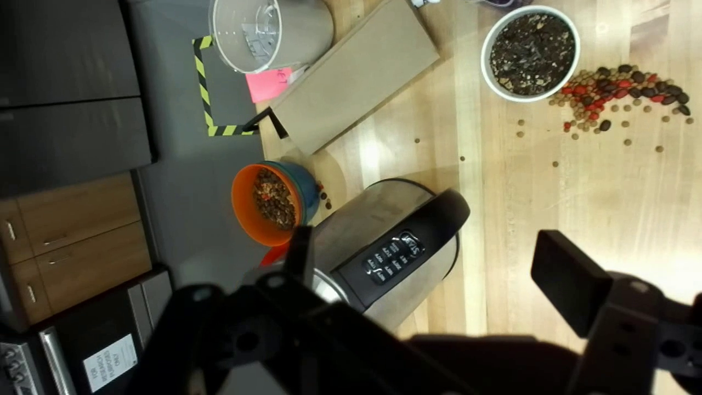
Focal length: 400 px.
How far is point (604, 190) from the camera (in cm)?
40.5
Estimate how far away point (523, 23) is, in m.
0.365
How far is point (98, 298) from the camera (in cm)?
211.5
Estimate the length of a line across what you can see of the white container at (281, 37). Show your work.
Physical size: about 13.8 cm
Edges: (213, 36), (332, 36)
Size in the image = 332 - 213 = 119 px
